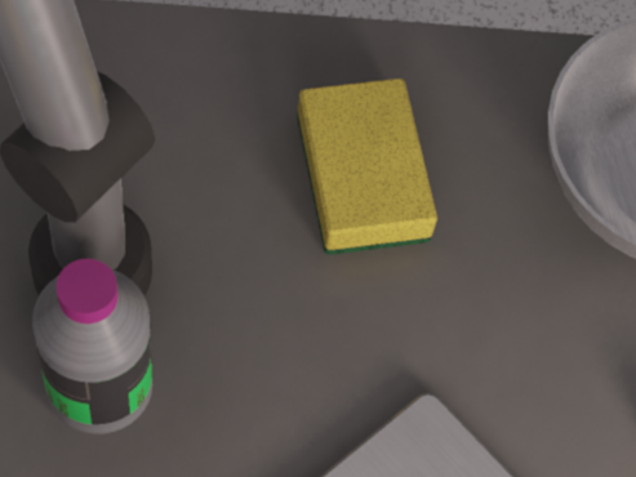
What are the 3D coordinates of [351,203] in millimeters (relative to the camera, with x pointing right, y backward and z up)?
(20, -923, 21)

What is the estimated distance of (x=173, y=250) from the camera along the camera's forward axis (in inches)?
36.68

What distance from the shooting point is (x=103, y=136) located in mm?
769

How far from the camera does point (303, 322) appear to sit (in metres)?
0.917

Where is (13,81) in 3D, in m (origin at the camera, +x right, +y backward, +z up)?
(-0.141, -0.728, 0.073)

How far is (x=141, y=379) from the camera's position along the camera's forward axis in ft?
2.760

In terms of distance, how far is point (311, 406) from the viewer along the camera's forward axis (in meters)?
0.893

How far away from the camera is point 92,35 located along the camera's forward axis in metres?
0.997

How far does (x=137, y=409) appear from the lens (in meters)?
0.870

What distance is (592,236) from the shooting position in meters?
0.958

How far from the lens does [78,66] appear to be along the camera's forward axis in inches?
28.58

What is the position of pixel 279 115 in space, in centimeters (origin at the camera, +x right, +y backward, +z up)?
(-2.4, -98.0, 7.7)
